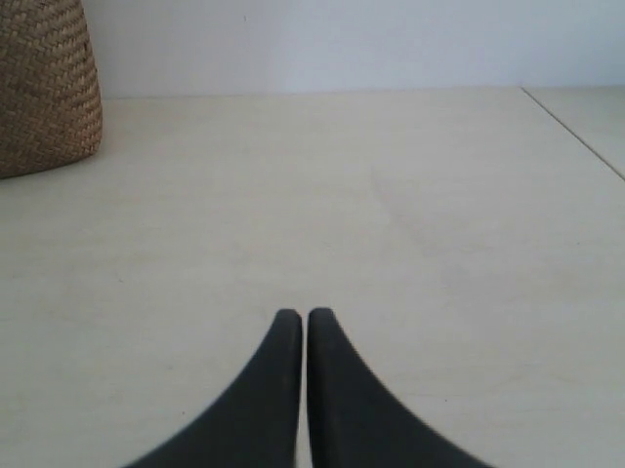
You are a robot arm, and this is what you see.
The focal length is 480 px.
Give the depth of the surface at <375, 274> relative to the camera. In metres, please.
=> About 0.381 metres.
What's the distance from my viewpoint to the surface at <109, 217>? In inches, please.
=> About 17.3 inches from the camera.
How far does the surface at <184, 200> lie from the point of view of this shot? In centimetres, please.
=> That's 46.2 centimetres.
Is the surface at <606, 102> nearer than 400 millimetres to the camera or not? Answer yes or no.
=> no
